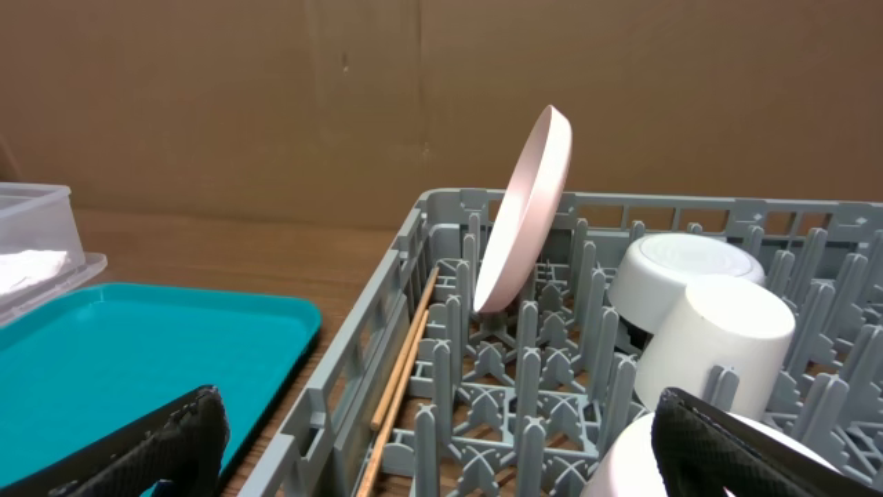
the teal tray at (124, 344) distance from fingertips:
44.4 cm
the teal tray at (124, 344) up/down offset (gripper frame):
18.8 cm down
